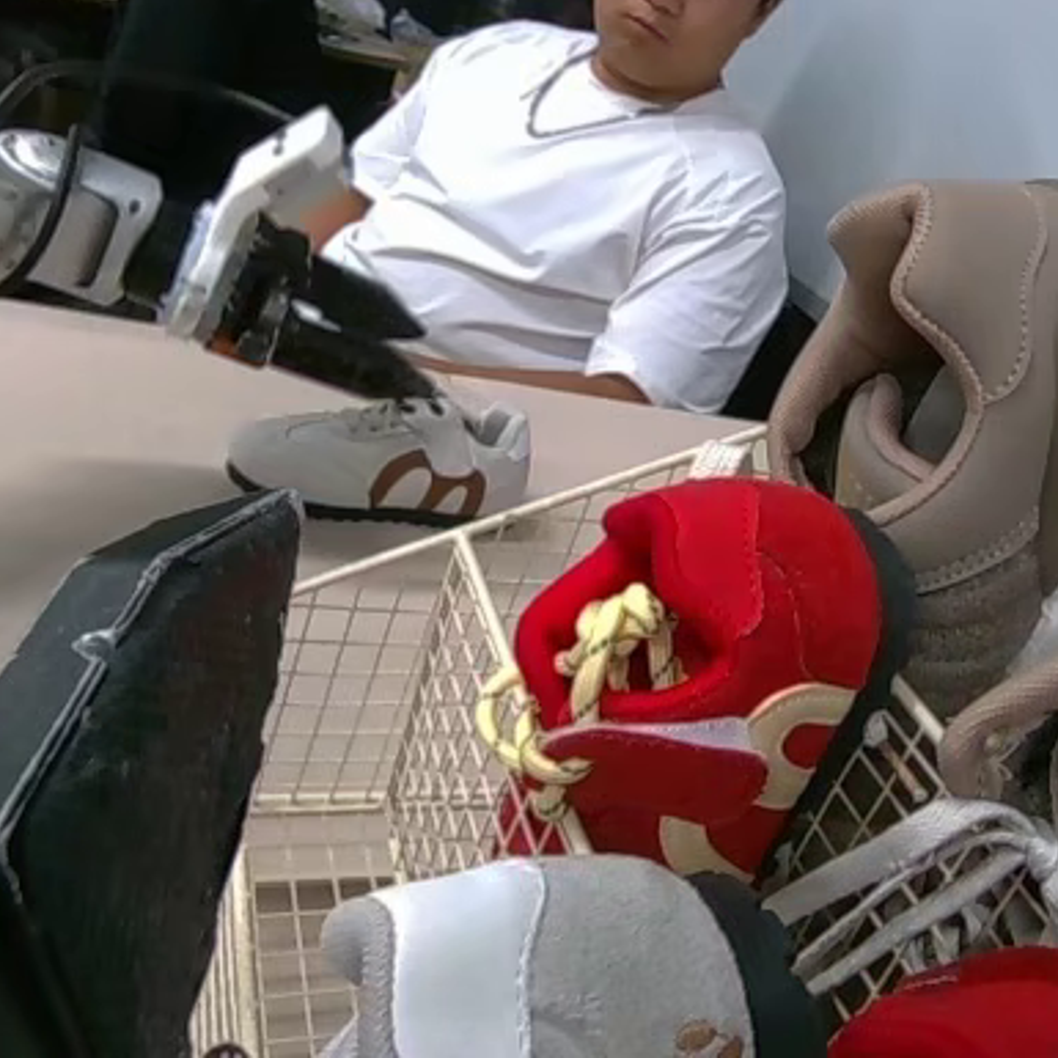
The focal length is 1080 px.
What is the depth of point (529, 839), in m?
0.242
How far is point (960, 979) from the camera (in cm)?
16.9
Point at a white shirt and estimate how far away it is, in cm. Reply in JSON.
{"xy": [603, 240], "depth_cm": 100.5}
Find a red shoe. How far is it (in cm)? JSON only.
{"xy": [707, 660], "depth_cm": 22.0}
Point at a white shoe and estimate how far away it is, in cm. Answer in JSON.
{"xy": [421, 460], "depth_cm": 54.0}
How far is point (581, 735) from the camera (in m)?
0.216
